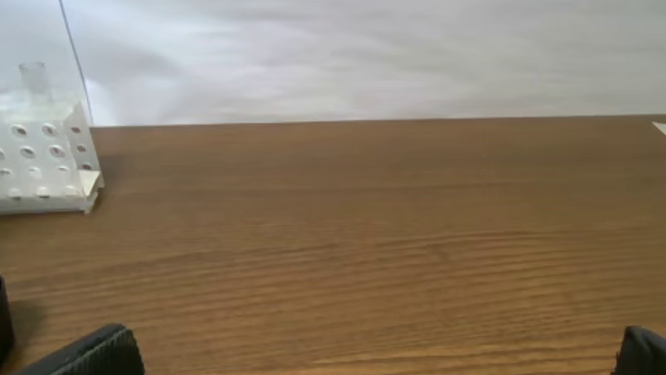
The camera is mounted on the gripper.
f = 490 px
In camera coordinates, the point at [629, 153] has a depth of 568 mm.
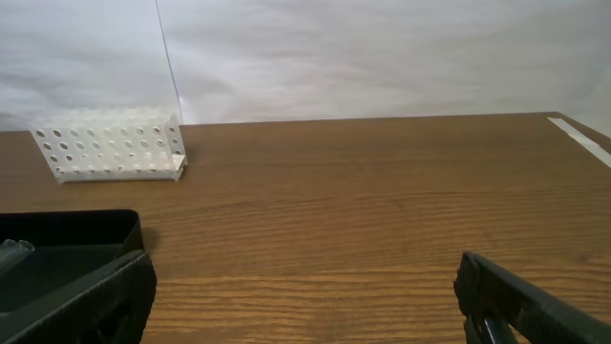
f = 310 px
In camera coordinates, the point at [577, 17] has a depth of 549 mm.
